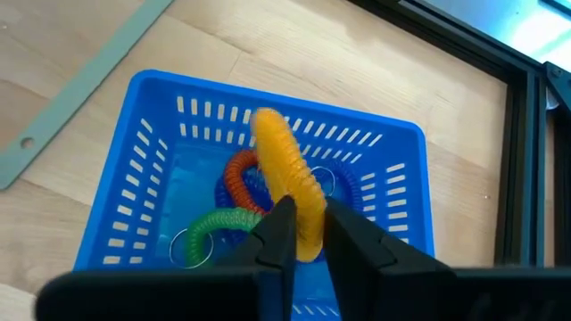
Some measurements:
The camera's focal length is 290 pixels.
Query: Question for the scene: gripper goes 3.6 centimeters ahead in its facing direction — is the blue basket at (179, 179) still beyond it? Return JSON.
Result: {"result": true}
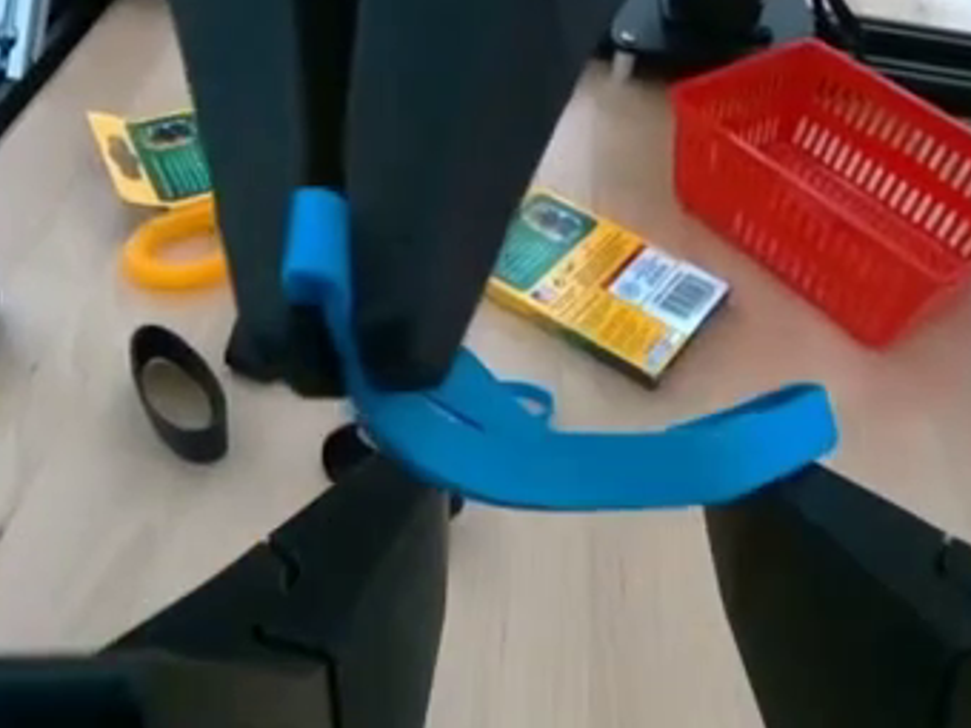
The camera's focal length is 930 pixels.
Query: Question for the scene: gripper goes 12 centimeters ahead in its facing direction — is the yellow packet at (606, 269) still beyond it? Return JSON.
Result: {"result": true}
